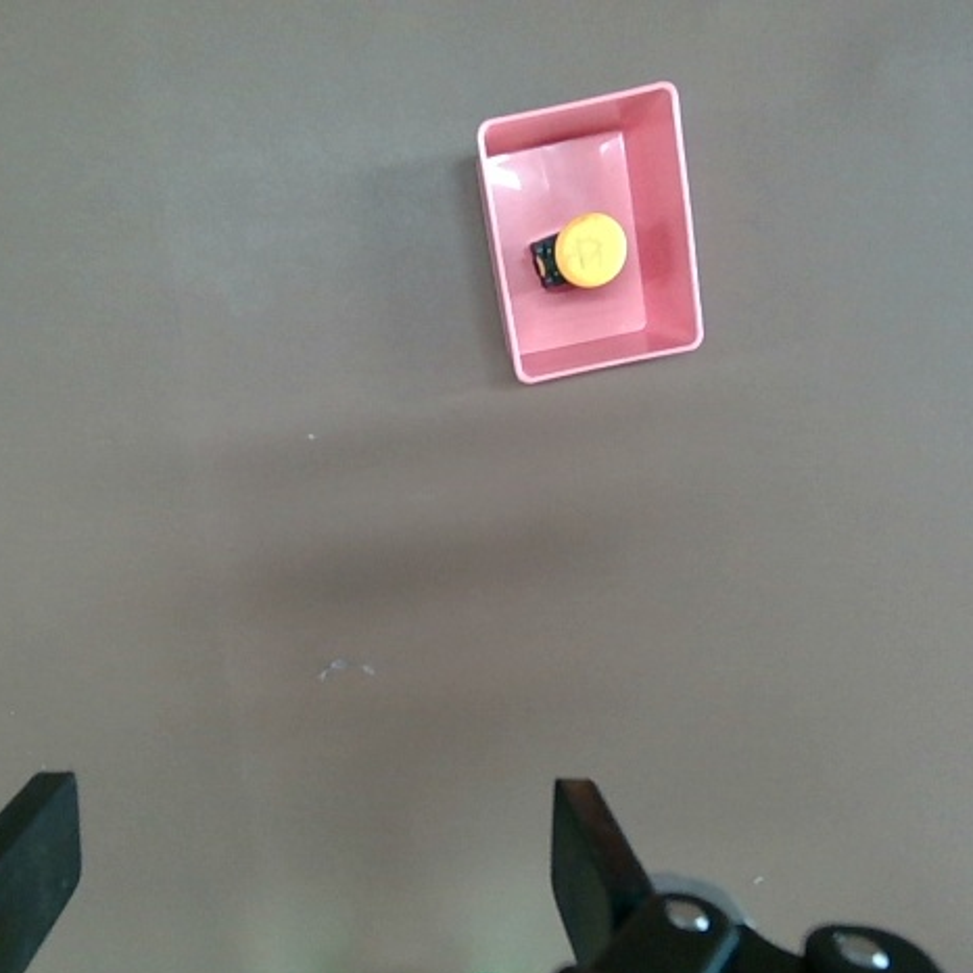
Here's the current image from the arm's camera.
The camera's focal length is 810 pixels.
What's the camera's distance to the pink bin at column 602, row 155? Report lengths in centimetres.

Approximately 50.1 centimetres

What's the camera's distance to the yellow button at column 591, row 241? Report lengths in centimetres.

Approximately 44.0 centimetres

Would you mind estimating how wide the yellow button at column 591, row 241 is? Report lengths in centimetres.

Approximately 3.9 centimetres

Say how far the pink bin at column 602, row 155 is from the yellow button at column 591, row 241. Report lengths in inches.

Approximately 3.9 inches

